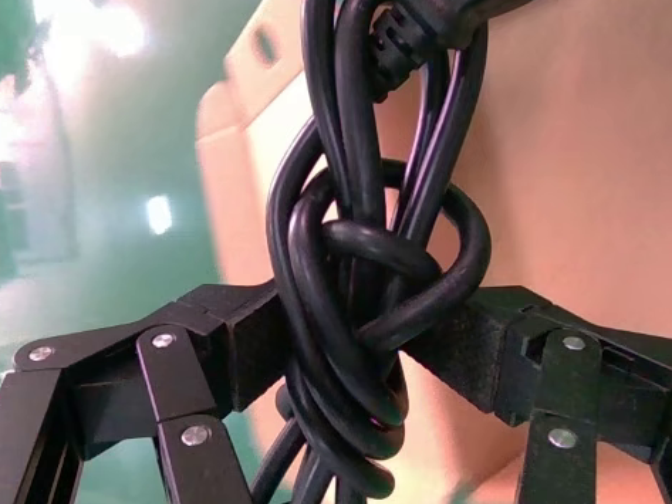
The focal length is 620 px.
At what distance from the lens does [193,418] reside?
0.10 metres

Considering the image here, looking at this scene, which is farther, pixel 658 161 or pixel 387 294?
pixel 658 161

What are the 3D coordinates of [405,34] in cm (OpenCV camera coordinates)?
(1.4, -4.5, 12.7)

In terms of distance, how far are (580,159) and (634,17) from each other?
0.06m

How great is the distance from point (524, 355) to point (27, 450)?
9.0 centimetres

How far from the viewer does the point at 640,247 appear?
0.27 meters

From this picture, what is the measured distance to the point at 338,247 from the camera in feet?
0.44

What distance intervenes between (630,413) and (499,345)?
0.089 ft

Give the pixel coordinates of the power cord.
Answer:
(365, 256)

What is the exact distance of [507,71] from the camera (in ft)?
0.98

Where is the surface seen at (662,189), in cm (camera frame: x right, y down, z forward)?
(13.6, -2.6, 25.9)

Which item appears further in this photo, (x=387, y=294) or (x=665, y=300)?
(x=665, y=300)

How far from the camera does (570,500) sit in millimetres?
83

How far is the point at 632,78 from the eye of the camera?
26.0cm

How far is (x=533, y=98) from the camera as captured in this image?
29.1 cm

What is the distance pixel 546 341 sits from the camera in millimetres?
121

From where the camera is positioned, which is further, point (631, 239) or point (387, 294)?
point (631, 239)

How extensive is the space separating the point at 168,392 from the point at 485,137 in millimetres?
247
